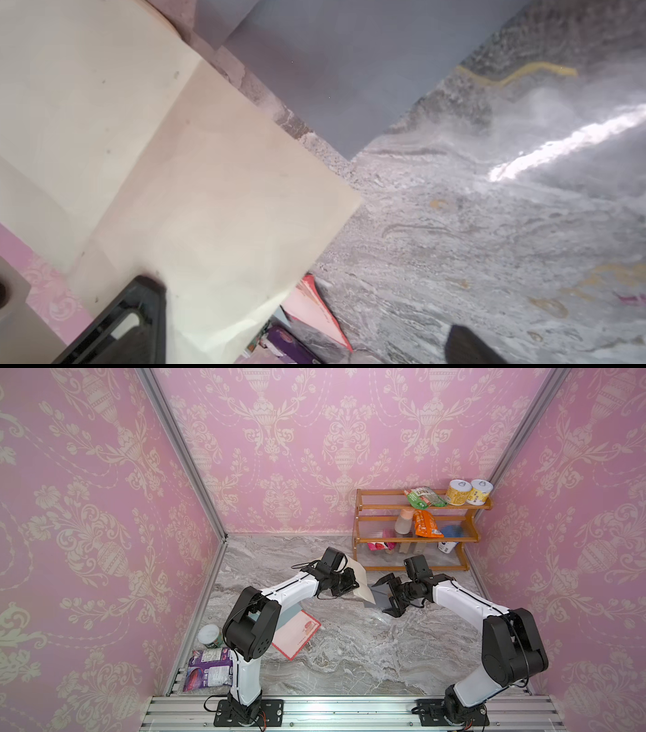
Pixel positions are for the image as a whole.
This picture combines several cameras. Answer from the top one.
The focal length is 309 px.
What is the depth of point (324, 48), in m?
0.135
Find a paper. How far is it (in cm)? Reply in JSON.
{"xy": [139, 146], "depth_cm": 14.8}
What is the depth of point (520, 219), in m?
0.134
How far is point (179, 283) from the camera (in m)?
0.142
